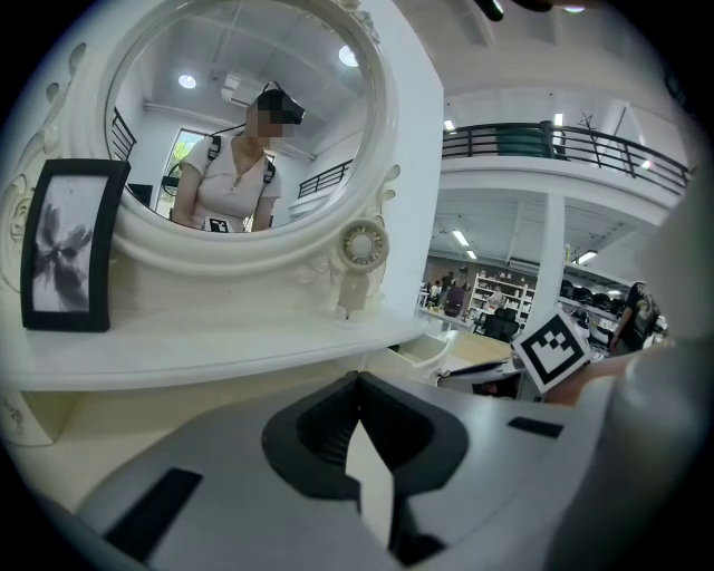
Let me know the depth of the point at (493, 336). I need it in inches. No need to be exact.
About 88 inches.
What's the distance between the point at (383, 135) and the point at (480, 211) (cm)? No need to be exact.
About 372 centimeters.
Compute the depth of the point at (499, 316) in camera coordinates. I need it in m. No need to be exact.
About 2.25 meters.
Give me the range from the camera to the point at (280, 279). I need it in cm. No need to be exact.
About 22 centimeters.
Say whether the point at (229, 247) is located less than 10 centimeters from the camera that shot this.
No.
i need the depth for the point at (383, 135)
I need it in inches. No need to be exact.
About 11 inches.
